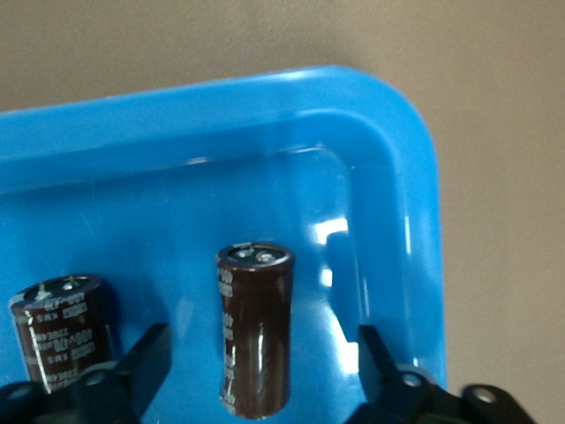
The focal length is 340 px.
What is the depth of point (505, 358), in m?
0.16
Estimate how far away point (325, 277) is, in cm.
14.8
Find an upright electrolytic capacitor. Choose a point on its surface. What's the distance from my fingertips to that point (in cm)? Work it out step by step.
Where the fingertips would meet: pixel (263, 345), depth ≈ 16.4 cm
Upright electrolytic capacitor: pixel (256, 331), depth ≈ 12.0 cm
Forward = object depth - fingertip depth = 12.0 - 16.4 = -4.4 cm
Right of the fingertips ≈ 0.0 cm
Down from the fingertips ≈ -2.2 cm
Straight-line distance = sqrt(forward^2 + right^2 + down^2) = sqrt((-4.4)^2 + 0.0^2 + (-2.2)^2) = 4.9 cm
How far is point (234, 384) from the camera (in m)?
0.13
